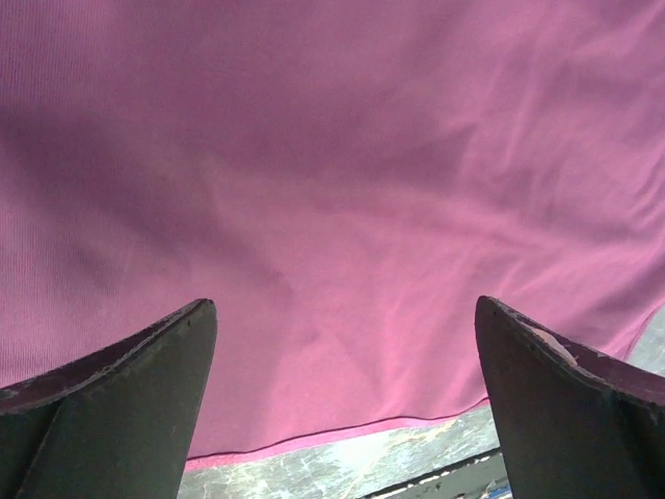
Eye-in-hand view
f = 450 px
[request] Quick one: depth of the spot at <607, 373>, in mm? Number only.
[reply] 82
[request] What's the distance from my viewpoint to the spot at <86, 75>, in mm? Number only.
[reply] 123
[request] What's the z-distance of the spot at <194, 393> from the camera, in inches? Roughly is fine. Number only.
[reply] 5
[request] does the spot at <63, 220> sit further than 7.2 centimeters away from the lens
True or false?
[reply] True.
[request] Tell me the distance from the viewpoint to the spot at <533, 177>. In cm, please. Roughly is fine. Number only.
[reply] 22
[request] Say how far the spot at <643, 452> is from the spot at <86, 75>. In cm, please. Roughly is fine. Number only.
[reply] 15
